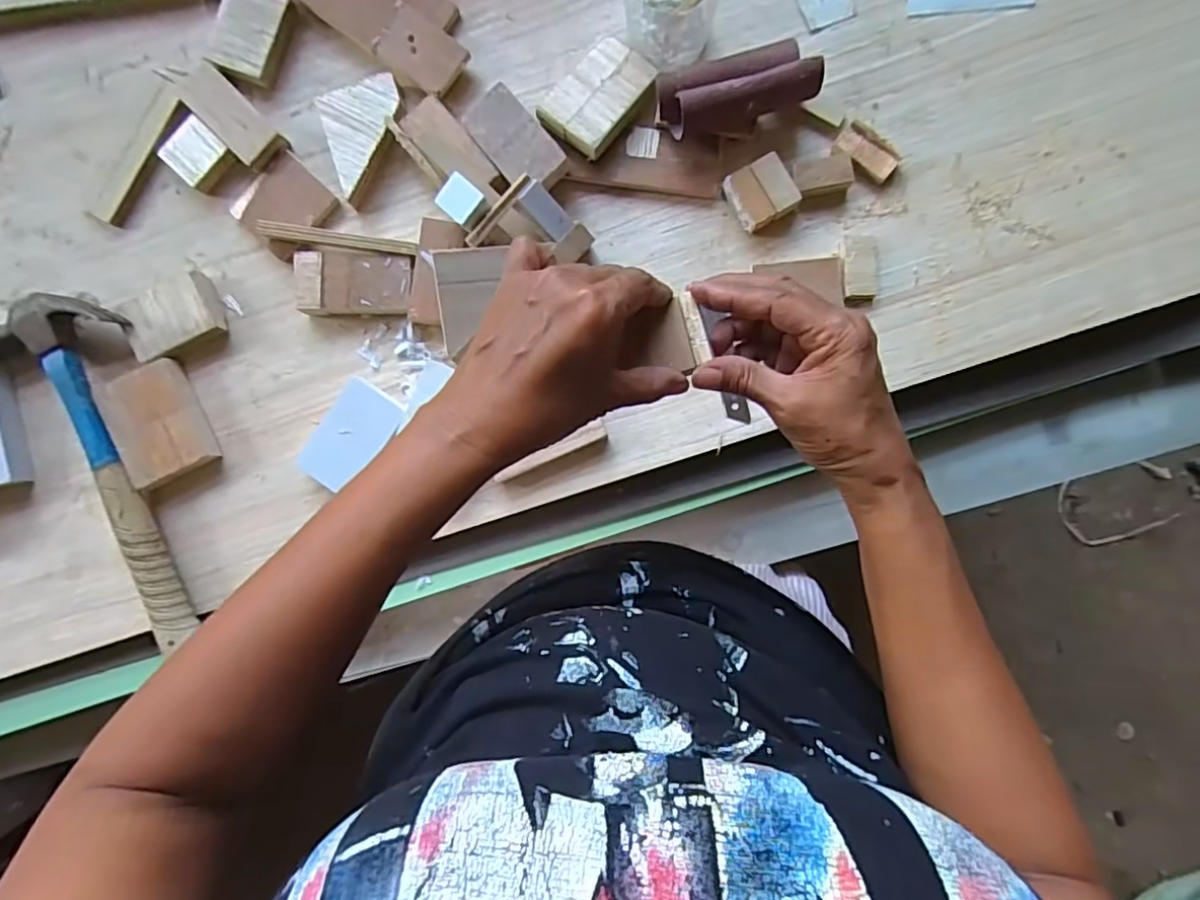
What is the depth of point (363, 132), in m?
0.438
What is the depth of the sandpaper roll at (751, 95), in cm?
41.8
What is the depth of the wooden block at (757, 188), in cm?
43.3
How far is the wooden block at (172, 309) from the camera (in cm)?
45.3
